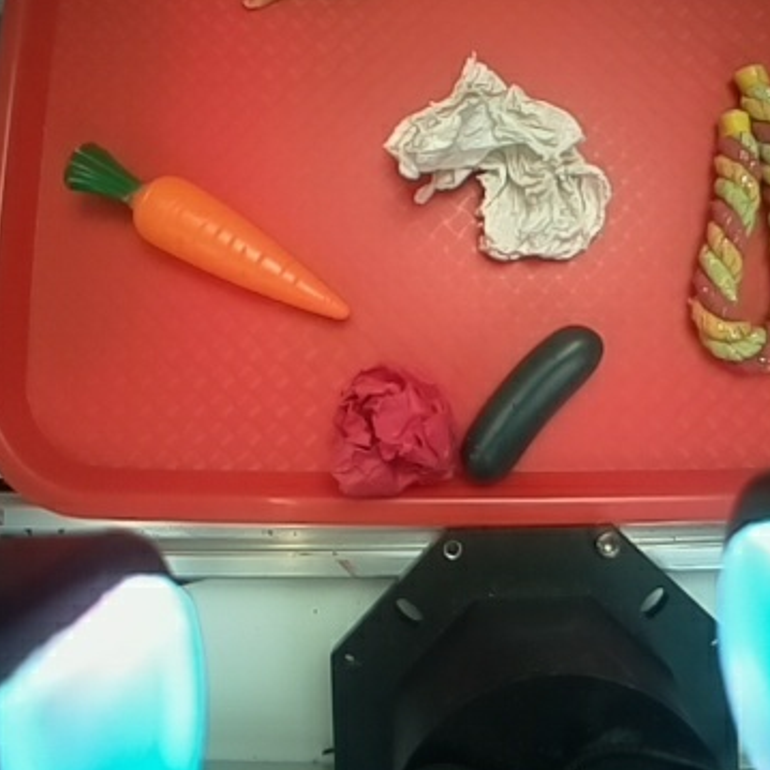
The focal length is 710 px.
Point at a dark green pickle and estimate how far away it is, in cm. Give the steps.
Location: (535, 400)
Endpoints: (466, 475), (588, 328)
Size in pixels = sqrt((588 - 466)**2 + (475 - 328)**2) = 191 px
Actual size ~ 7.3 cm
Depth = focal length * actual size / size in pixels = 710 * 7.3 / 191 = 27.1 cm
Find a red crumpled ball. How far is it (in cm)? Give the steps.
Location: (391, 430)
Endpoints: (393, 367), (393, 494)
Size in pixels = 494 - 367 = 127 px
Actual size ~ 4.6 cm
Depth = focal length * actual size / size in pixels = 710 * 4.6 / 127 = 25.7 cm
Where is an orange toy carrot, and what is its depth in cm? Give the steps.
Location: (226, 234)
Endpoints: (67, 163), (342, 300)
Size in pixels = sqrt((342 - 67)**2 + (300 - 163)**2) = 307 px
Actual size ~ 12.3 cm
Depth = focal length * actual size / size in pixels = 710 * 12.3 / 307 = 28.4 cm
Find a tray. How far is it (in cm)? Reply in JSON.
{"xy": [460, 505], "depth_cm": 26.3}
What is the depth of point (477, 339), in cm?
28.9
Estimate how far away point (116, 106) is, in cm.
30.5
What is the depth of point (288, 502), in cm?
26.3
